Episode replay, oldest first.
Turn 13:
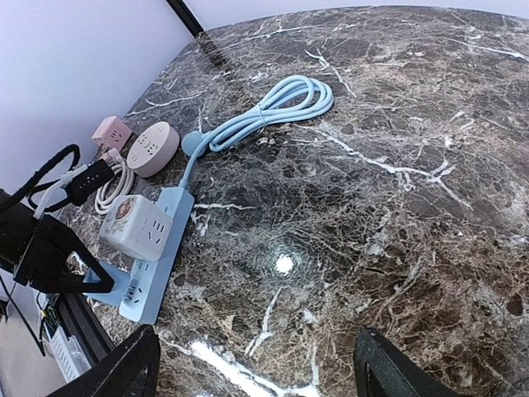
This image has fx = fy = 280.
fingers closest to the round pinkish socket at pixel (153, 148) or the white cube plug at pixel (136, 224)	the white cube plug
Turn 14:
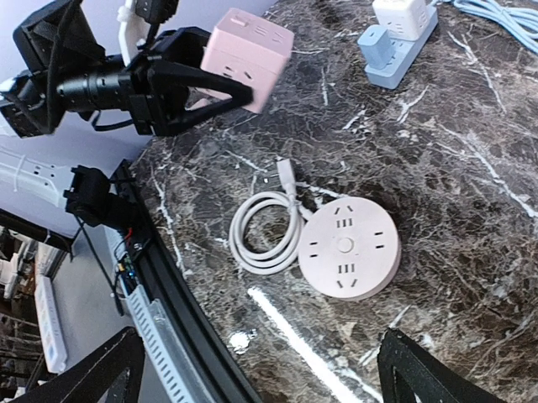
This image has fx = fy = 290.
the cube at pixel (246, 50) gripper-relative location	1.2 cm to the left, 10.5 cm up, 15.7 cm forward
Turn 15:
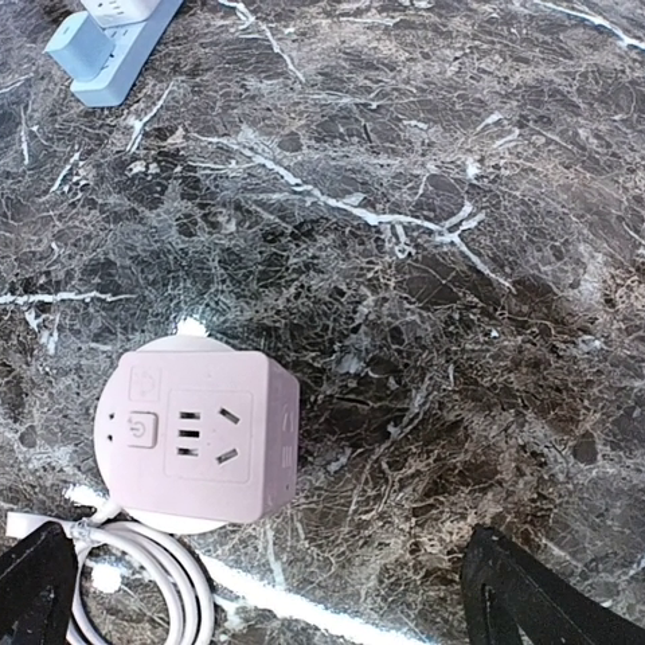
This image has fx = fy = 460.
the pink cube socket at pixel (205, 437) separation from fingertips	6.4 cm
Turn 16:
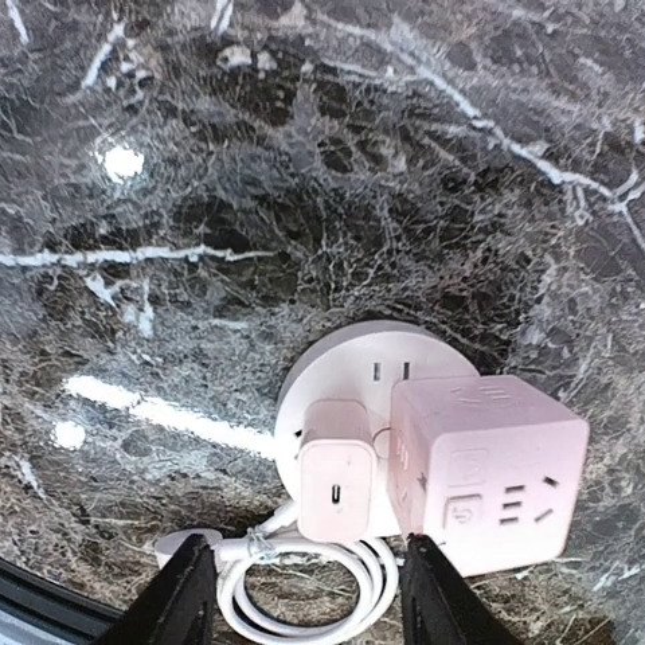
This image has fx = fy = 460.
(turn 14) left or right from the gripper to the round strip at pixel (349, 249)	right
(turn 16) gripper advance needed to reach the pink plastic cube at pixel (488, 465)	4.0 cm
